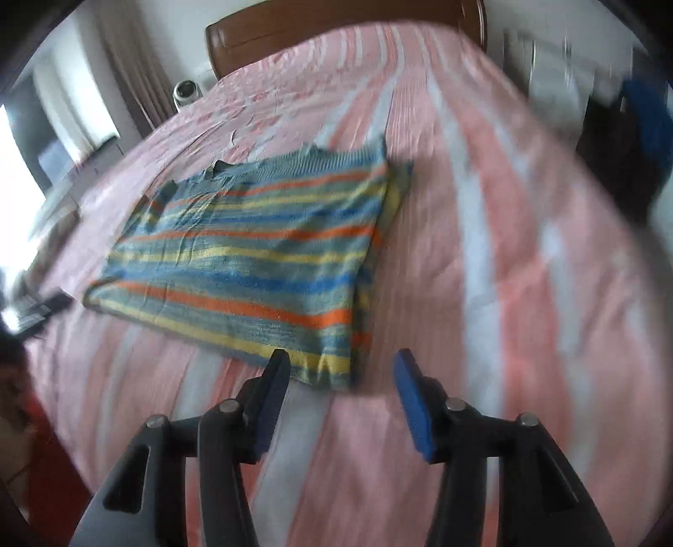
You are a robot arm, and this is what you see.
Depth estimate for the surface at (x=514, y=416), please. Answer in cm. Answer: Roughly 11.2 centimetres.
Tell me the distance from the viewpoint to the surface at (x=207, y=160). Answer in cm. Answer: The camera is 37.7 centimetres from the surface at (x=207, y=160).
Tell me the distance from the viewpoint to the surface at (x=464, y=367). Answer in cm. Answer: 14.0 centimetres or so.
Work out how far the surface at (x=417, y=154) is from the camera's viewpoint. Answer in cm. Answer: Its depth is about 26.2 centimetres.
